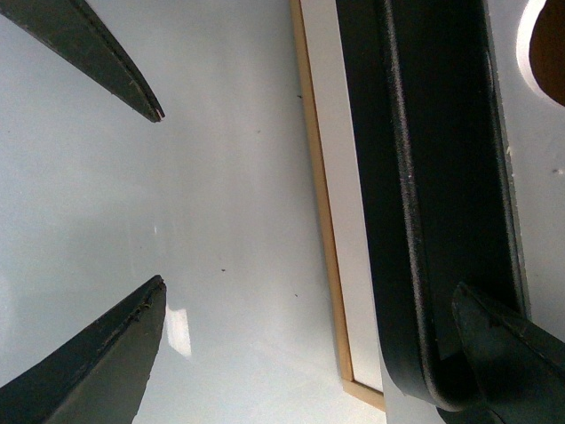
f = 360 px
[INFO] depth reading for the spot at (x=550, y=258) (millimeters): 87
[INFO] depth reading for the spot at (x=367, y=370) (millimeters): 251
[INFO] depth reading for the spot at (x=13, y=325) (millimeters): 168
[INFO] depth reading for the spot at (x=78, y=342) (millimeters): 72
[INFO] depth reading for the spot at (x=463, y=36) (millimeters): 88
